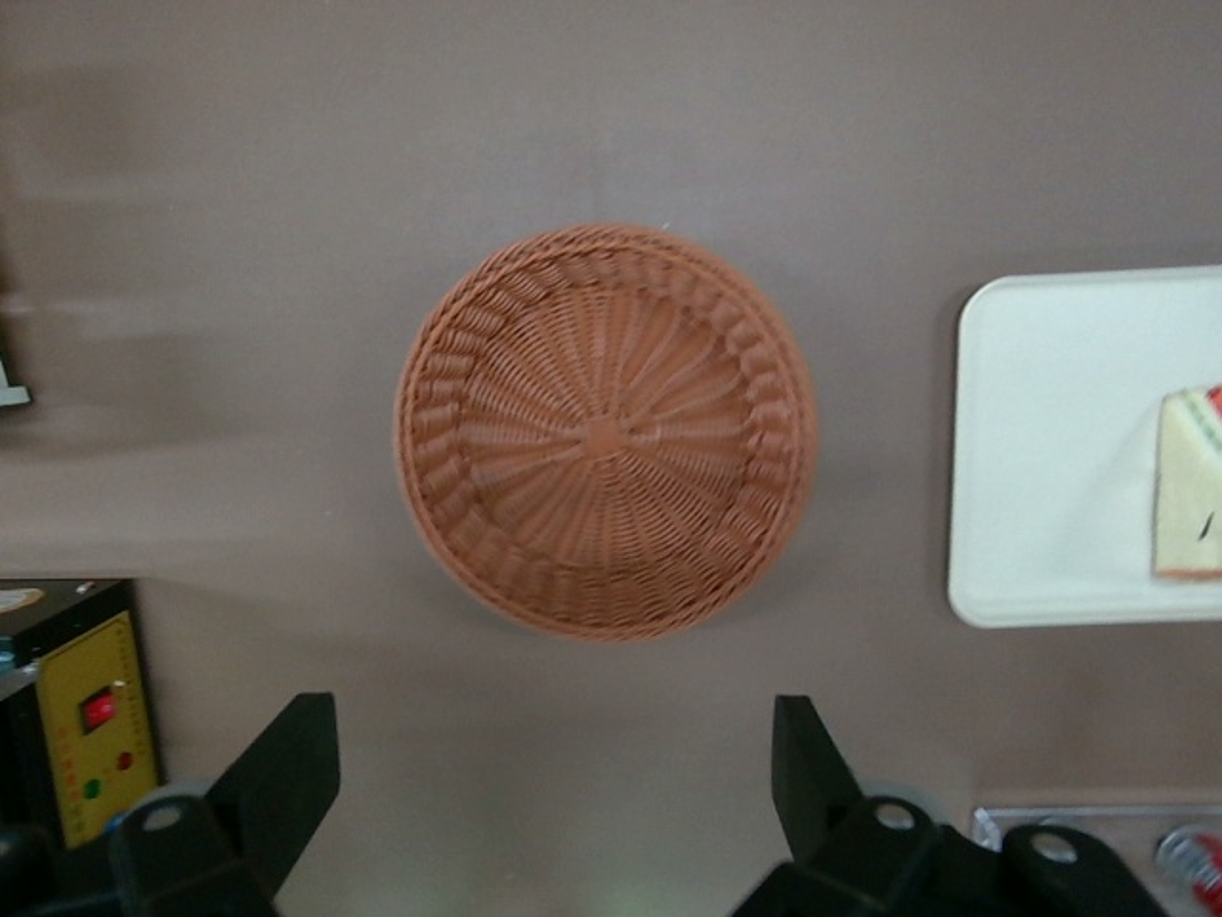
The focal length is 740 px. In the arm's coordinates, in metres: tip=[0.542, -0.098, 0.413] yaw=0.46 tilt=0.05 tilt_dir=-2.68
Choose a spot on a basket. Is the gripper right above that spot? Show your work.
Basket: at (604, 409)
Going straight down, the gripper lands at: (622, 449)
Offset right in the image ≈ -0.013 m
Offset up in the image ≈ 0.031 m
Image right, in the arm's axes = (cos(yaw), sin(yaw)) = (cos(0.46), sin(0.46)) = (0.896, 0.444)
Image up, in the arm's axes = (-sin(yaw), cos(yaw)) = (-0.444, 0.896)
Move = offset right * image right + offset up * image up = -0.013 * (0.896, 0.444) + 0.031 * (-0.444, 0.896) = (-0.025, 0.022) m
New position = tip + move = (0.542, -0.098) + (-0.025, 0.022) = (0.517, -0.076) m
Distance to move = sqrt((-0.025)^2 + 0.022^2) = 0.033 m
Lined up (within 0.02 m)? 0.033 >= 0.02, so no
